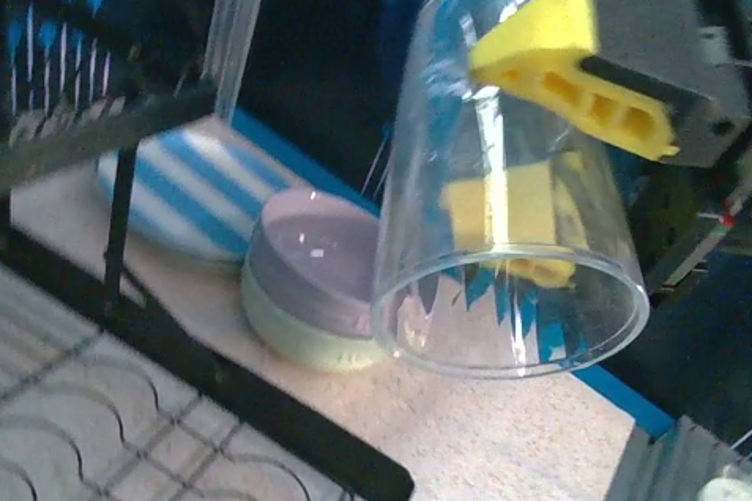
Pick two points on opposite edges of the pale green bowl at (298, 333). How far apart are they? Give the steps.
Actual span ≈ 11.6 cm
Opposite edges: (241, 297), (361, 370)
Apparent span = √((361 - 241)² + (370 - 297)²) = 140 px
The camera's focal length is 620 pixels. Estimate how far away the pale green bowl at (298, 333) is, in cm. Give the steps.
Depth = focal length × actual span / apparent span = 620 × 11.6 / 140 = 51.4 cm
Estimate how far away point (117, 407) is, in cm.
42.9
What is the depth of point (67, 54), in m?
0.650
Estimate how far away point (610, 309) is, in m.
0.187
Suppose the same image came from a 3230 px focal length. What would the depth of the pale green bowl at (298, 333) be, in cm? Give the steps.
Depth = focal length × actual span / apparent span = 3230 × 11.6 / 140 = 267.6 cm
